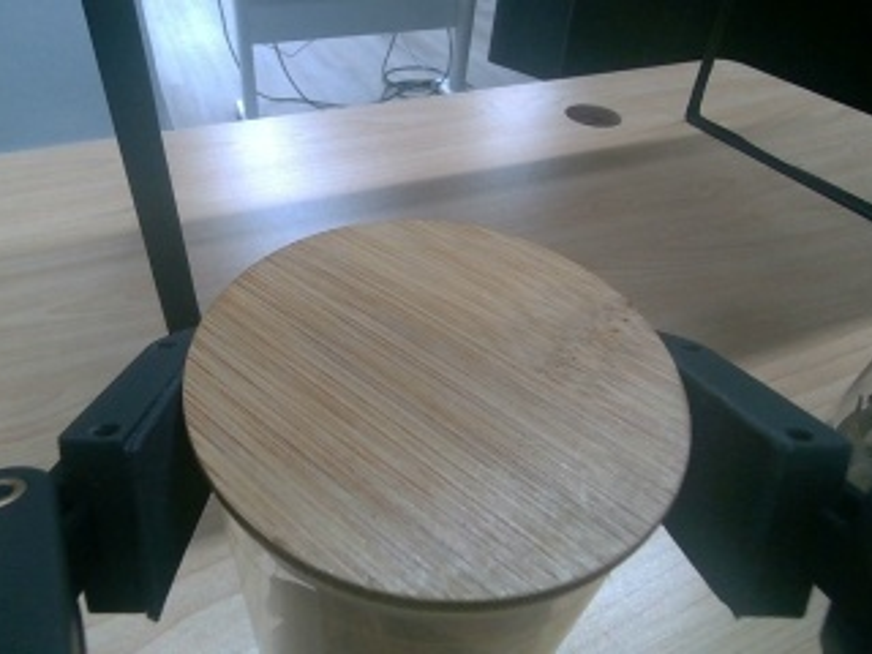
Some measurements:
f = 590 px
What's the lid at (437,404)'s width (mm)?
53 millimeters
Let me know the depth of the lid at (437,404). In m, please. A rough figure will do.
0.06 meters
